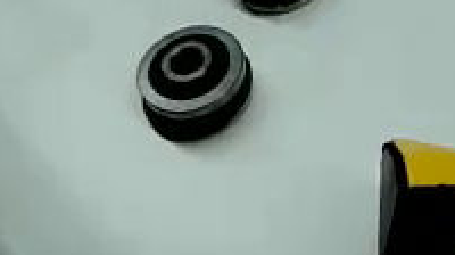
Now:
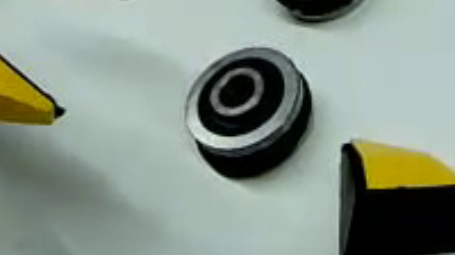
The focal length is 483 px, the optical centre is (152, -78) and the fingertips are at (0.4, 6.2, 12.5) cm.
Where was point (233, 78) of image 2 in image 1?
[184, 49]
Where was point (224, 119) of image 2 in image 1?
[172, 84]
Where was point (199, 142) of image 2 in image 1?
[146, 101]
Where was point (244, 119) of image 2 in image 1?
[190, 86]
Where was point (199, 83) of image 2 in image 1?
[152, 50]
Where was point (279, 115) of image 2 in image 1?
[221, 87]
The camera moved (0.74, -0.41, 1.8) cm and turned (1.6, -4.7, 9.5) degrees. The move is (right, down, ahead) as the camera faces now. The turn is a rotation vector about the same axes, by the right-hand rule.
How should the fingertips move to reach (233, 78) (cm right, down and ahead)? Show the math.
Same point in image 1: (184, 49)
Lens distortion: too large to triangulate
Depth by eye ≈ 15.7 cm
Right of the camera ≈ 2.8 cm
Down from the camera ≈ 5.3 cm
From the fingertips = (right, down, depth) − fingertips = (2.8, 5.3, 15.7) − (0.4, 6.2, 12.5) = (2.4, -0.9, 3.2) cm
Would the fingertips close on that exact spot? no
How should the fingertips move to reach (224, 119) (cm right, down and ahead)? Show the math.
Same point in image 1: (172, 84)
Lens distortion: too large to triangulate
Depth by eye ≈ 14.5 cm
Right of the camera ≈ 2.3 cm
Down from the camera ≈ 6.3 cm
From the fingertips = (right, down, depth) − fingertips = (2.3, 6.3, 14.5) − (0.4, 6.2, 12.5) = (1.9, 0.1, 2.0) cm
Would the fingertips close on that exact spot? no
